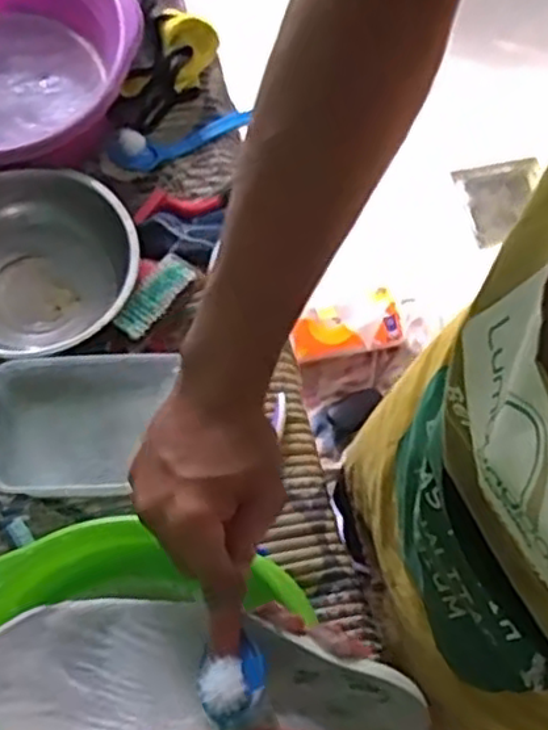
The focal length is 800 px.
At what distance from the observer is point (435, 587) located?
556 mm

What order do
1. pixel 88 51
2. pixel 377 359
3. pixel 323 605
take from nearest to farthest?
1. pixel 323 605
2. pixel 88 51
3. pixel 377 359

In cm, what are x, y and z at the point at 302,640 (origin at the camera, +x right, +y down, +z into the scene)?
(1.7, 15.6, 43.6)

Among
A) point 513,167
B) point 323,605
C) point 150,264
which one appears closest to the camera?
point 323,605

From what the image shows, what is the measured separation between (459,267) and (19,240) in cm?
116.2

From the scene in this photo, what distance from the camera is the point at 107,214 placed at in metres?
0.78

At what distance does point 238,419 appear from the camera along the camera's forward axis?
0.45m

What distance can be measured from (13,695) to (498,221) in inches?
65.74

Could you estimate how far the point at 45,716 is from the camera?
0.41 meters

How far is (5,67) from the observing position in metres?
0.88

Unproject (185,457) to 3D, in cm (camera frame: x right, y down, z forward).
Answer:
(-4.9, 5.2, 43.9)

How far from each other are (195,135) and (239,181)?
0.49 metres

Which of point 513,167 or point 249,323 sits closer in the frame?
point 249,323

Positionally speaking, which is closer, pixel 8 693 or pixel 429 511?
pixel 8 693

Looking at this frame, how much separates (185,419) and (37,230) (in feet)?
1.38

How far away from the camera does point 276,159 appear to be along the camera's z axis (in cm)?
43.2

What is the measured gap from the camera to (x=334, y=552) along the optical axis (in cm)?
70.4

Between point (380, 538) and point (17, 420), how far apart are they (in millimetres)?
333

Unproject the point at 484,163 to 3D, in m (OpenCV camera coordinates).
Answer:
(0.482, -0.453, 1.945)

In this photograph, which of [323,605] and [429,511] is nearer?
[429,511]

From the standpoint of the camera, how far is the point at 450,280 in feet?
5.78

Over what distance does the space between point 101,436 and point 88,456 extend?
0.069 ft

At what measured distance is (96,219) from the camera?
787 mm
